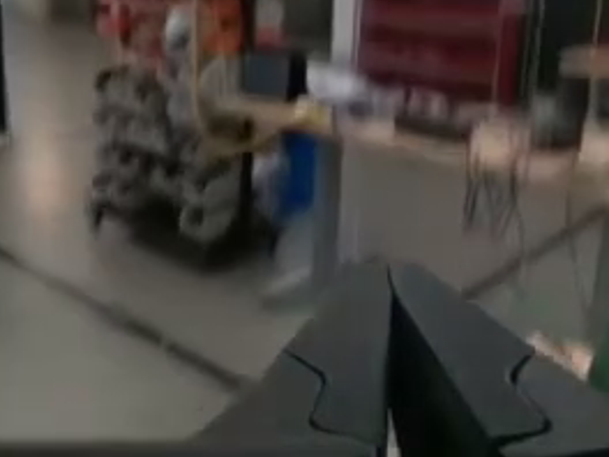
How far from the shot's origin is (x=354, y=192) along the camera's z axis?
136.88 inches

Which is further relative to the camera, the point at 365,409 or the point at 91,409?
the point at 91,409

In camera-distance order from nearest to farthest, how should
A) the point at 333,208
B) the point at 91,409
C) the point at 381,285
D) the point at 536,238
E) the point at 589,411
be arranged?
the point at 589,411 → the point at 381,285 → the point at 91,409 → the point at 333,208 → the point at 536,238

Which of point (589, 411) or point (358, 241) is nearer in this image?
point (589, 411)

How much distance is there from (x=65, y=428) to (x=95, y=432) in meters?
0.10

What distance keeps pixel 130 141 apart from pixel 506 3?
300.0 cm

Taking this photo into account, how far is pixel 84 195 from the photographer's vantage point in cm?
452.7

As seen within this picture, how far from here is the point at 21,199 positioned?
441.6cm

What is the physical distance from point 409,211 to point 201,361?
1765mm

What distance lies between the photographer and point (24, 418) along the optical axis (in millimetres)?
2430

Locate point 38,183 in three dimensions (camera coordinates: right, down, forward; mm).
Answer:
(-1669, -288, 4711)

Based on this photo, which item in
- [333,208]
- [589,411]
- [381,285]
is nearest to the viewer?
[589,411]

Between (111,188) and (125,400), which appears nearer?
(125,400)

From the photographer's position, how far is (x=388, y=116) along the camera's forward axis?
280.1 centimetres

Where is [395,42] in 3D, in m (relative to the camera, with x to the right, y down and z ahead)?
(0.699, -1.422, 5.612)

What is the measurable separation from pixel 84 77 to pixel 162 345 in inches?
122.20

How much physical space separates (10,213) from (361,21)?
9.686ft

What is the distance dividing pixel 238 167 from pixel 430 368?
3.56 meters

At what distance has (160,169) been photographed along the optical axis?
3691 mm

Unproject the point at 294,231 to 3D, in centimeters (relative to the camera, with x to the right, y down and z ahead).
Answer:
(-5.3, 1.2, 405.9)

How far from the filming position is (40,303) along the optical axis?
3.18 metres

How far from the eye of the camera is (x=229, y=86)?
3.21 meters

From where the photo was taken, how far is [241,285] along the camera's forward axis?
135.79 inches
